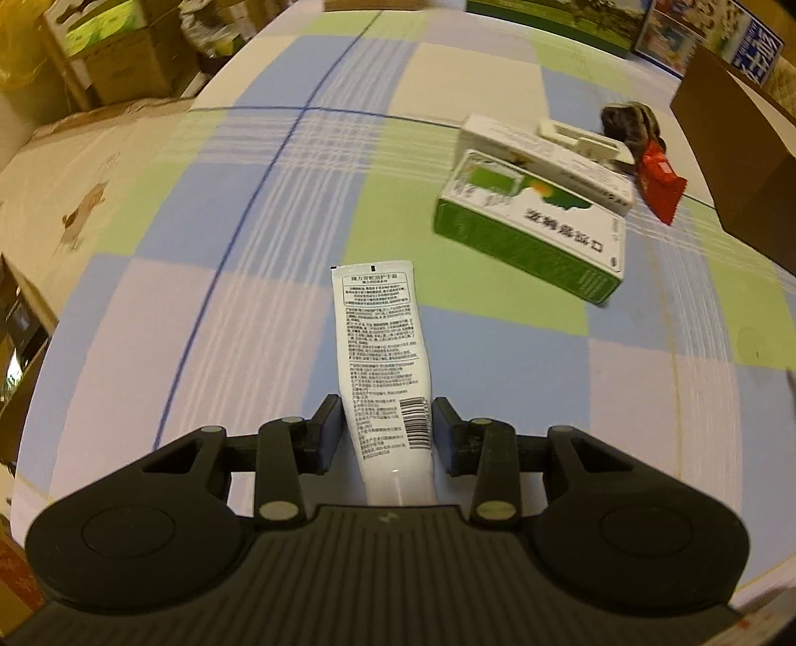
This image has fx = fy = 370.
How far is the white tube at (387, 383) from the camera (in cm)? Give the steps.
Physical span ≈ 4.2 cm
Opposite edges: (338, 387), (431, 380)
Span in pixels = √((431 − 338)² + (387 − 380)²) = 93 px
Distance = focal length × physical span / span in pixels = 370 × 4.2 / 93 = 16.7 cm
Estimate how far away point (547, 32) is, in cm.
40.5
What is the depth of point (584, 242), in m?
0.186
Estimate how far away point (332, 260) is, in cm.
21.2
